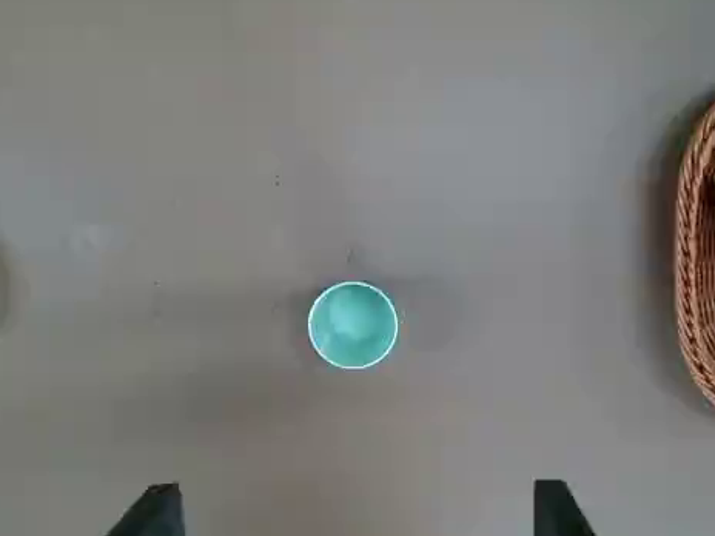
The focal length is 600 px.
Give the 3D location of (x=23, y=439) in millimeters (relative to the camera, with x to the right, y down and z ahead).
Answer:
(-341, 176, 628)

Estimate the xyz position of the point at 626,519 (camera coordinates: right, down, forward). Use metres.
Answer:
(0.282, 0.264, 0.601)

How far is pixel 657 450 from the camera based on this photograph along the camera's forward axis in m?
0.592

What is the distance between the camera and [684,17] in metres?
0.553

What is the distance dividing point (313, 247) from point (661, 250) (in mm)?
346

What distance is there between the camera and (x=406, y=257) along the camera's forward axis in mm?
591

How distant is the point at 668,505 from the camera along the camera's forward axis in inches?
23.51

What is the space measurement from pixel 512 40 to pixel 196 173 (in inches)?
13.04

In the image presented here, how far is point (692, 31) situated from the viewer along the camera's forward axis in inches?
21.79

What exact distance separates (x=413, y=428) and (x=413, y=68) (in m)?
0.359

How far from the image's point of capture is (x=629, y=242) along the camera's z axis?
575 mm

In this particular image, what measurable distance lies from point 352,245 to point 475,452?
0.247 meters

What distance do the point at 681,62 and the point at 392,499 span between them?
0.524 metres

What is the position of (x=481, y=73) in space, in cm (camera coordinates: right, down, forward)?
(12.0, -18.8, 57.0)

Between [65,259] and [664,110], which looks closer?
[664,110]

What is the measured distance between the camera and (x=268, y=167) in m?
0.590

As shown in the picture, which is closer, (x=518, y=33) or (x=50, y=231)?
(x=518, y=33)

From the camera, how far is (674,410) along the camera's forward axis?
58.7cm

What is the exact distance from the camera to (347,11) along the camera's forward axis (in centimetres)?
57.2

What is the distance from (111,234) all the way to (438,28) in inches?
14.83
